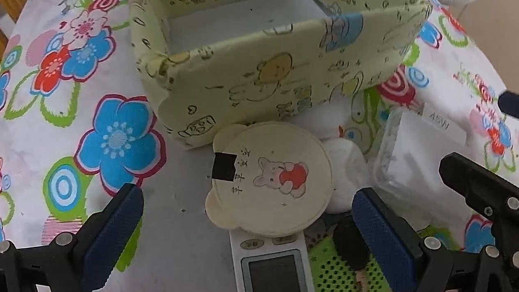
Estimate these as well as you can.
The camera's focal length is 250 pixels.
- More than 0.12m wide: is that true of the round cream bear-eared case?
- No
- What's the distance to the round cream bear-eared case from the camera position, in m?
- 0.146m
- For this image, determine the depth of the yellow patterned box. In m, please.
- 0.126m
